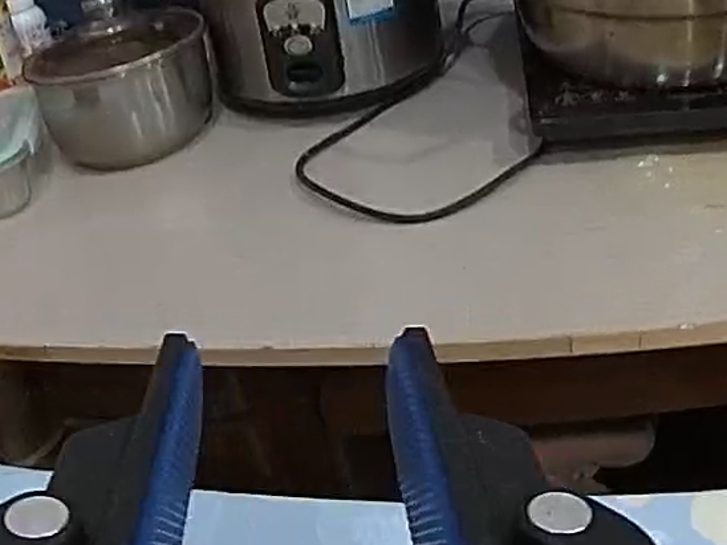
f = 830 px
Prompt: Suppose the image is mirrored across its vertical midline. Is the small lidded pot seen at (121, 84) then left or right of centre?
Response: Right

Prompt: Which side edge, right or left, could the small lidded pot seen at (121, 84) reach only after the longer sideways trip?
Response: Right

